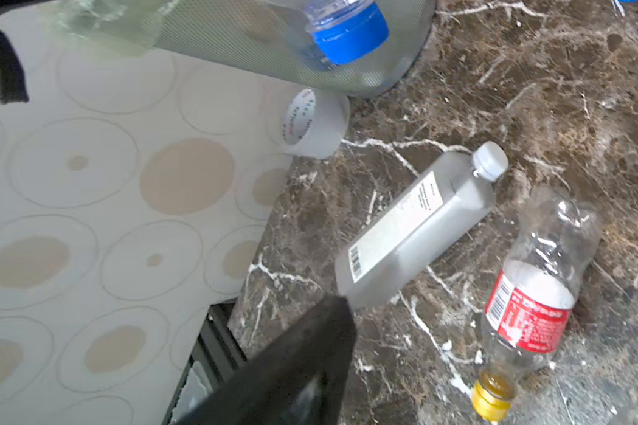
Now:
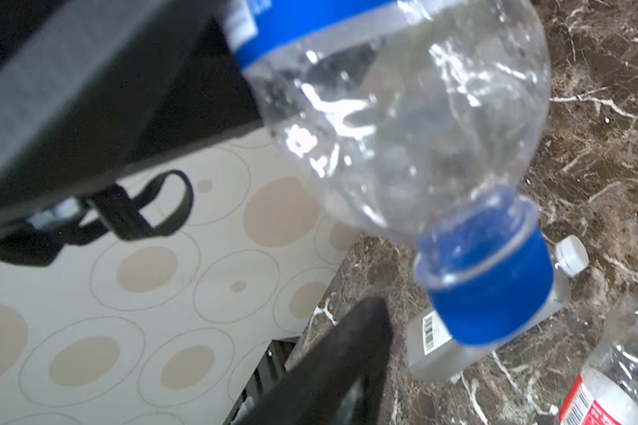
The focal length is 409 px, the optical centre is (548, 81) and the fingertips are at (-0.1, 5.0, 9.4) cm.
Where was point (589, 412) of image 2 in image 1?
[511, 299]
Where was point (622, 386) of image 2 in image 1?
[545, 270]
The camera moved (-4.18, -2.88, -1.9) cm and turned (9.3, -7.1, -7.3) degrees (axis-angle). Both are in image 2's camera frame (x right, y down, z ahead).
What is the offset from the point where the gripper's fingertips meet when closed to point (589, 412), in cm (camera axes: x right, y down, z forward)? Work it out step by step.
Match in image 1: (511, 299)
Lens distortion: small
Corrected for the turn = (511, 299) rotated by (-9.3, 7.1, 7.3) degrees = (526, 387)
Shift in x = 526 - 589 = -63 px
Pixels from centre = 526 - 548 = -22 px
Depth = (focal length × move right - pixels from centre × move ahead) / shift = (409 × (-4.18) - (-22) × (-1.9)) / (-63) = (-1709.62 - 41.8) / (-63) = -1751.42 / (-63) = 27.8 cm
Right of the camera ≈ 2.8 cm
Down from the camera ≈ 21.1 cm
Offset = (right, down, depth) - fingertips = (2.8, 21.1, 27.8) - (-0.1, 5.0, 9.4) = (2.9, 16.1, 18.4) cm
Between the fingers? no
